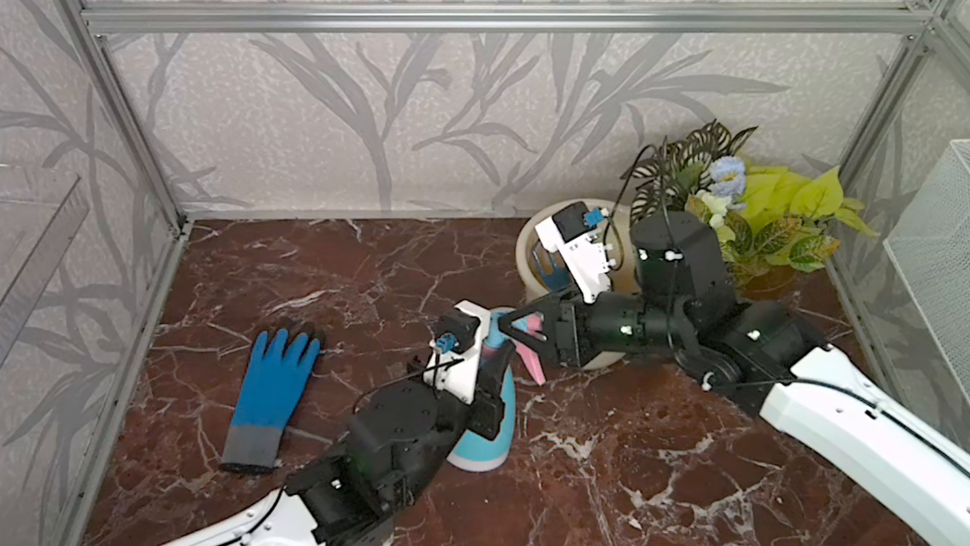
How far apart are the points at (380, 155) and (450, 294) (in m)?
0.27
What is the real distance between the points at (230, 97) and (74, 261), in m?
0.34
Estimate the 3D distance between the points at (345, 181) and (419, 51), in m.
0.29
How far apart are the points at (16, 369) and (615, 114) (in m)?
0.94
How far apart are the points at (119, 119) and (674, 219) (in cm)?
89.4
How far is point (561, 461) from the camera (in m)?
0.94
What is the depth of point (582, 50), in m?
1.03
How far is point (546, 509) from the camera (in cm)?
89.4
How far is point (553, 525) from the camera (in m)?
0.88
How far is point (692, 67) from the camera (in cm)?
105.2
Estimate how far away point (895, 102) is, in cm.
105.3
